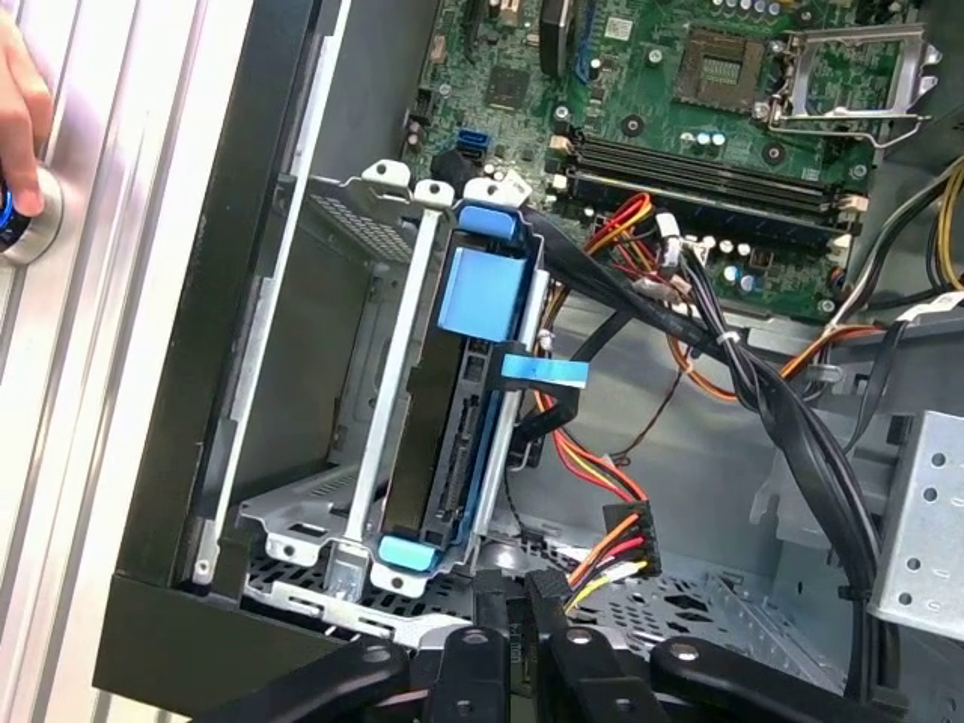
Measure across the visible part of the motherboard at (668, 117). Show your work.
Real size ≈ 24.6 cm
Edges: (426, 58), (872, 167)
Size in the image = sqrt((872 - 426)^2 + (167 - 58)^2) = 459 px
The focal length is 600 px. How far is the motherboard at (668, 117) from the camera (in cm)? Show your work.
Distance = focal length * real size / size in the image = 600 * 24.6 / 459 = 32.2 cm
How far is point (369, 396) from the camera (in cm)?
34.5
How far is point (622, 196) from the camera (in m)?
0.304
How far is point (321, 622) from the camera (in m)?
0.176
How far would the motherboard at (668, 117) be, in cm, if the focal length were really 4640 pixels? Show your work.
Distance = focal length * real size / size in the image = 4640 * 24.6 / 459 = 248.7 cm
